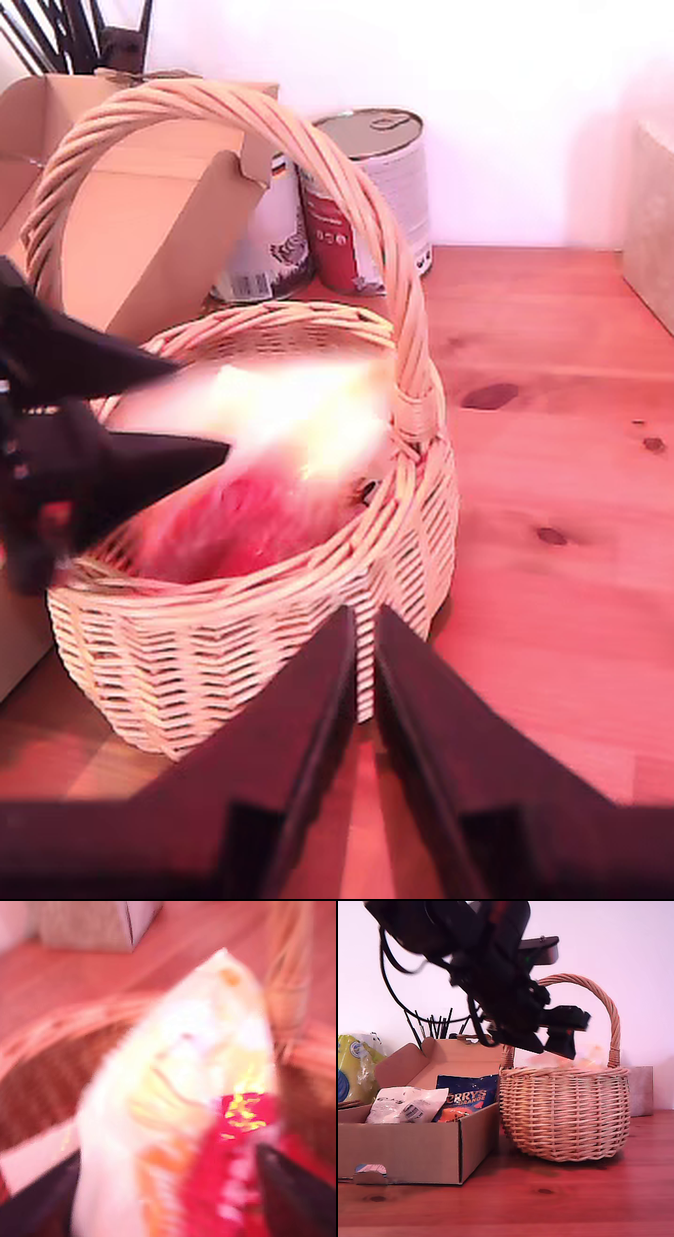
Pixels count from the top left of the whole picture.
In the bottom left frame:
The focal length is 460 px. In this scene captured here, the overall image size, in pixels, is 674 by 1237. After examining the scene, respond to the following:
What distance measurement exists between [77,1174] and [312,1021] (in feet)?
0.890

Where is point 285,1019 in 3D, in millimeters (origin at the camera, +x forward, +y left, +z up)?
(187, -47, 20)

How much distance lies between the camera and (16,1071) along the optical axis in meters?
0.218

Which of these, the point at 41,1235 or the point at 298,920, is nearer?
the point at 41,1235

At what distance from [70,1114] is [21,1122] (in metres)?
0.030

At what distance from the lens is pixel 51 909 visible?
0.485 m

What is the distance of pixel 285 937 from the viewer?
0.161 m

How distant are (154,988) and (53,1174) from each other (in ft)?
1.039

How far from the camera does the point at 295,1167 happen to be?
11.4 cm

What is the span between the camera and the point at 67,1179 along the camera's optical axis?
0.359 ft

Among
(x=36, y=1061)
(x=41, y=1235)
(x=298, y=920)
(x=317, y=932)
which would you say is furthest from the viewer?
(x=317, y=932)

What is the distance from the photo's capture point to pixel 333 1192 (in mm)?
100

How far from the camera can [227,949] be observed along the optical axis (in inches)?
16.83

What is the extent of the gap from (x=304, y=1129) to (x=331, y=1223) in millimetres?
124

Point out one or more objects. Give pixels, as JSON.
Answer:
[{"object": "blurred pale yellow-orange bag", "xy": [170, 1062]}, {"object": "red bag", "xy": [233, 1206]}]

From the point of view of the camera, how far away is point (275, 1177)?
0.113m

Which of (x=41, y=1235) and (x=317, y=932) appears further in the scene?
(x=317, y=932)

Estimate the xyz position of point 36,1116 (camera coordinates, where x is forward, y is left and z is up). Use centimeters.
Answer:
(23.4, 6.7, -2.4)
